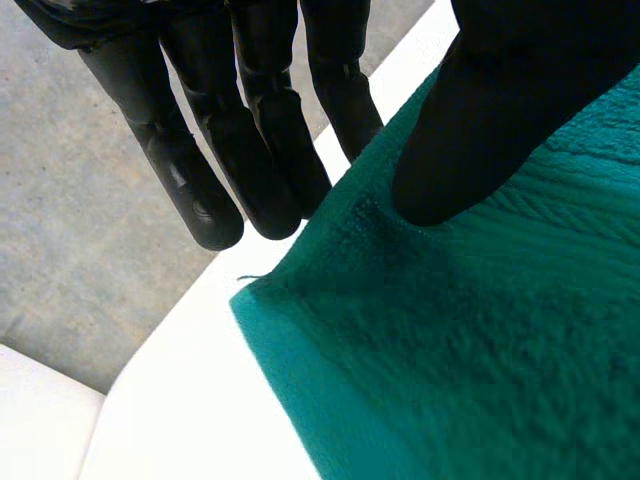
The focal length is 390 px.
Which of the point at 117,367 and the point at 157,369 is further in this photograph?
the point at 117,367

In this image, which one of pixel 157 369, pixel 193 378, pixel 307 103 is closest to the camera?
pixel 193 378

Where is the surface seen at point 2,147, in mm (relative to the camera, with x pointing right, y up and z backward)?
(-350, 105, -428)

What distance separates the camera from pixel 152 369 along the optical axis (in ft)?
1.381

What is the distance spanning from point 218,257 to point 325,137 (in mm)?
210

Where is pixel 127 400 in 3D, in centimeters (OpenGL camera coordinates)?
(-20.7, -16.9, -41.7)

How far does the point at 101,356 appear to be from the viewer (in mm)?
514

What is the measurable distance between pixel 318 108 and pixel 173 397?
0.388 m

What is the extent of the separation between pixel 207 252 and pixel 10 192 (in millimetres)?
228

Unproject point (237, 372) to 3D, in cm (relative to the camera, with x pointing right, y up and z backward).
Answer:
(-5.7, -8.8, -26.6)

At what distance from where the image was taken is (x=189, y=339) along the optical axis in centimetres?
39.1

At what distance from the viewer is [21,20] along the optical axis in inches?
16.06

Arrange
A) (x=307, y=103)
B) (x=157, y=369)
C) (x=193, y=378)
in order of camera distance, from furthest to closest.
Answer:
(x=307, y=103) → (x=157, y=369) → (x=193, y=378)

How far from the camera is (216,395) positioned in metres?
0.268

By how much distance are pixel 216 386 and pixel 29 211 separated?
344mm

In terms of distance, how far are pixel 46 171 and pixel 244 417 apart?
0.395 metres

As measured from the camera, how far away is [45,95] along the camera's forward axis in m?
0.429

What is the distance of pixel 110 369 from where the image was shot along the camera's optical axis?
1.707 feet

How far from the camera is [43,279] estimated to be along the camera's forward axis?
471 millimetres

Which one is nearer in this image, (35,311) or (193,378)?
(193,378)

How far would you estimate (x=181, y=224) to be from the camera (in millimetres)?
507

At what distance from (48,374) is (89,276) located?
0.414ft
